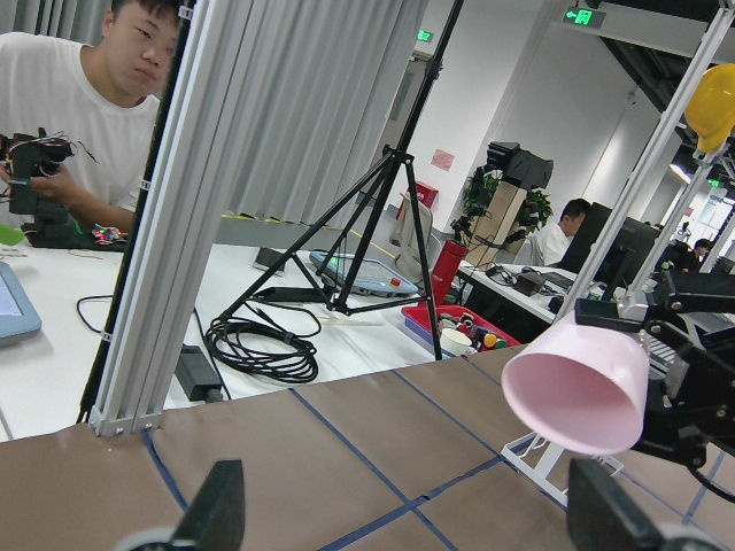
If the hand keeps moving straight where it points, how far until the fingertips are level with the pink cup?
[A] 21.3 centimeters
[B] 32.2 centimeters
[A]
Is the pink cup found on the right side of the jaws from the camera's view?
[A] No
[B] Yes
[B]
